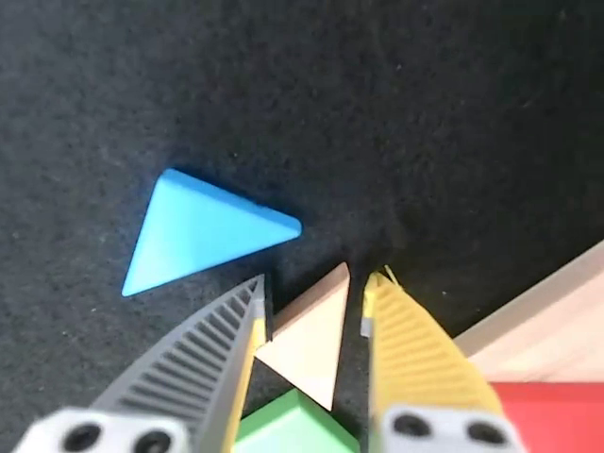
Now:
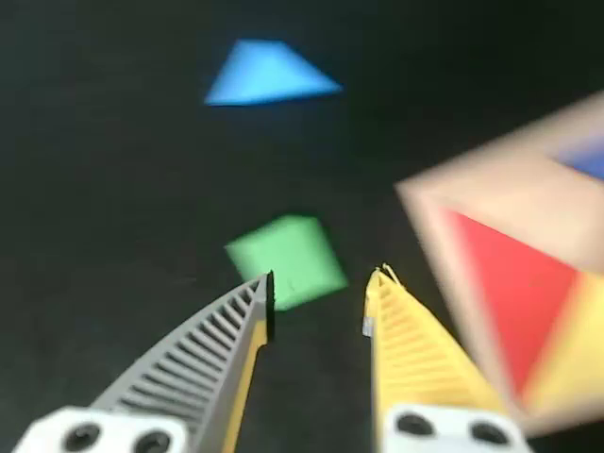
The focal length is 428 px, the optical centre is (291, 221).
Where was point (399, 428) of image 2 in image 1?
on the gripper
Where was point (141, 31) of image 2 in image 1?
out of view
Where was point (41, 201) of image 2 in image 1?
out of view
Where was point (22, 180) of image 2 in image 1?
out of view
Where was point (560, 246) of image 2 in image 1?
out of view
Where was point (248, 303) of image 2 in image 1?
on the gripper
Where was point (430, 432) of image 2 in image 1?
on the gripper
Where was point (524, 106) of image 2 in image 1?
out of view
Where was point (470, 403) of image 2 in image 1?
on the gripper
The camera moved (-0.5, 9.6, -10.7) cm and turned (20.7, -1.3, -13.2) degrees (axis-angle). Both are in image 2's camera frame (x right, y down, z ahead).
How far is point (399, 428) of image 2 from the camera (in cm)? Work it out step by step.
Same point in image 1: it moves with the camera, so can't triangulate
Depth ≈ 7.4 cm
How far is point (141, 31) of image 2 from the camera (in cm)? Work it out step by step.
Same point in image 1: out of view, so can't triangulate
Depth ≈ 19.0 cm
